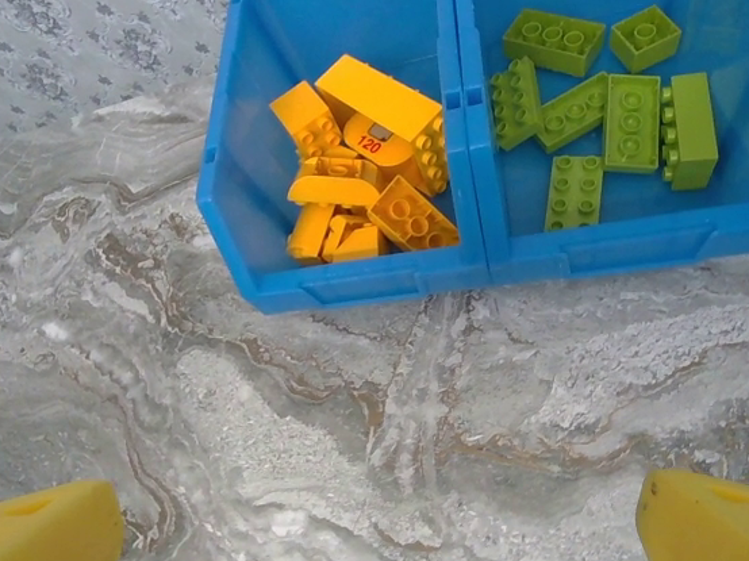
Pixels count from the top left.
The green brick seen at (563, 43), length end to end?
About 6.9 cm
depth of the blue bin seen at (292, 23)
About 39.6 cm
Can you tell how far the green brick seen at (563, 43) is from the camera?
About 38.1 cm
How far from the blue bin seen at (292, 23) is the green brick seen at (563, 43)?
About 20.1 cm
